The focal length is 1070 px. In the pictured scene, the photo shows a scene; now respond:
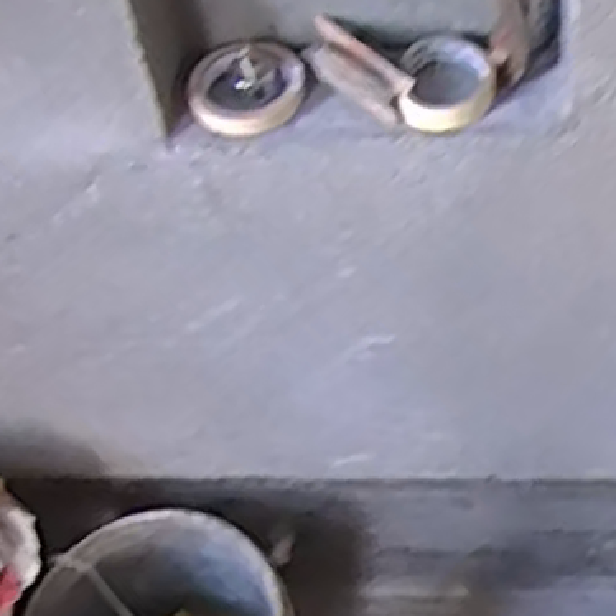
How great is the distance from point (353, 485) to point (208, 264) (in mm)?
447

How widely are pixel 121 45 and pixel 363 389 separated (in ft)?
1.677

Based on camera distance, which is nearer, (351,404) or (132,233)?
(132,233)

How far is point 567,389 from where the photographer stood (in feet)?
3.847

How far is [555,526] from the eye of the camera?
4.670 ft

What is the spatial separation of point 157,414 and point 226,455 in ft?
0.377

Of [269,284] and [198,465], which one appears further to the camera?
[198,465]

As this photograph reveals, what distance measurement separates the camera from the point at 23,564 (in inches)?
48.30

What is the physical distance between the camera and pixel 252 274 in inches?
41.09

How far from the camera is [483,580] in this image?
1.522 m

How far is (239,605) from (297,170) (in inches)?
27.10

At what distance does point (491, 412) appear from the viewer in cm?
121.9

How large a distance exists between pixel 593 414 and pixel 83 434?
1.920 ft

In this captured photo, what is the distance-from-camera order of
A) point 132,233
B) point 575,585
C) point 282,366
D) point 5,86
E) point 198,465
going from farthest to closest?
point 575,585, point 198,465, point 282,366, point 132,233, point 5,86

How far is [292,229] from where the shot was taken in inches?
38.74

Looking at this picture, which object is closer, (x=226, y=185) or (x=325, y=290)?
(x=226, y=185)

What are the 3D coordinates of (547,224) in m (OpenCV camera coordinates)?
(0.216, -0.075, 0.963)

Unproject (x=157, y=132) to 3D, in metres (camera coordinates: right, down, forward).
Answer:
(-0.128, -0.149, 0.902)

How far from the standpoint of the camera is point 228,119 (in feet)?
2.952

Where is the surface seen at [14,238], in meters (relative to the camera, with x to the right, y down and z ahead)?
(-0.280, -0.067, 1.020)

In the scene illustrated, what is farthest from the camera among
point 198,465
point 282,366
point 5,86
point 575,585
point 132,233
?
point 575,585

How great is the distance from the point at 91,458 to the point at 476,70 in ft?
2.263

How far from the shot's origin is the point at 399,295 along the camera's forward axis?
3.462ft
